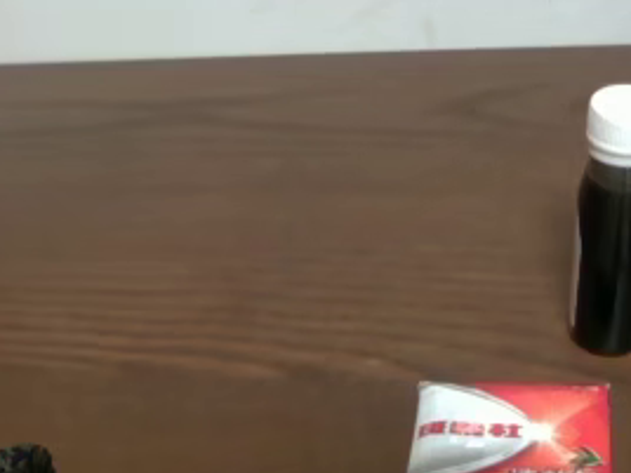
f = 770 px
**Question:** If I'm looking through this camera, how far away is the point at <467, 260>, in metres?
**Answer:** Around 0.383 m

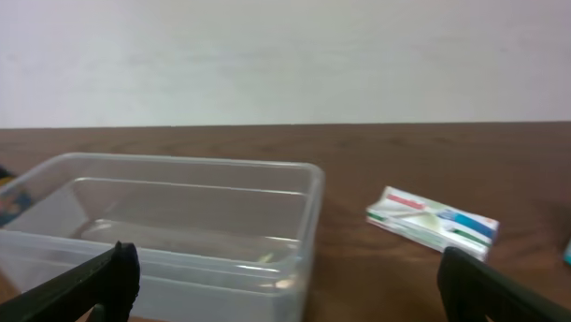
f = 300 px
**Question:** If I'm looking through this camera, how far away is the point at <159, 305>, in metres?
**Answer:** Around 0.255 m

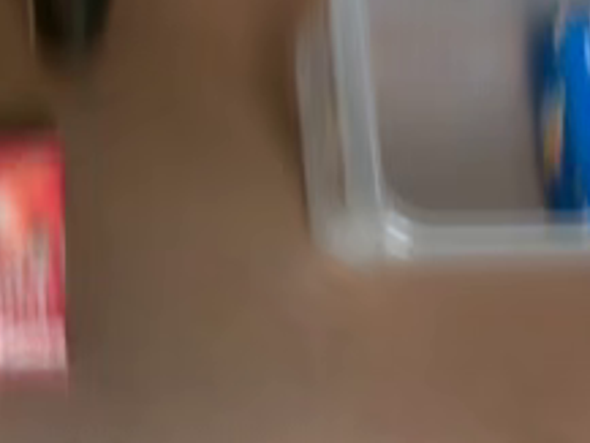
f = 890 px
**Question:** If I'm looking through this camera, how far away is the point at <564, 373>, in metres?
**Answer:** Around 0.417 m

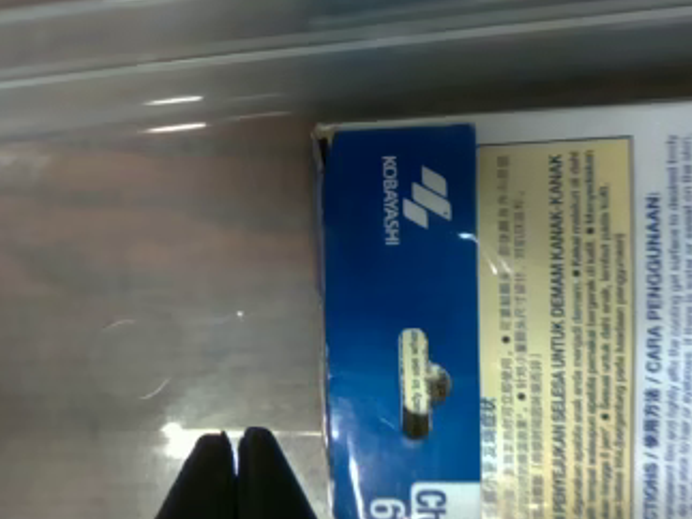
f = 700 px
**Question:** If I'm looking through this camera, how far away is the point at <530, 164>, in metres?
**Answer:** Around 0.133 m

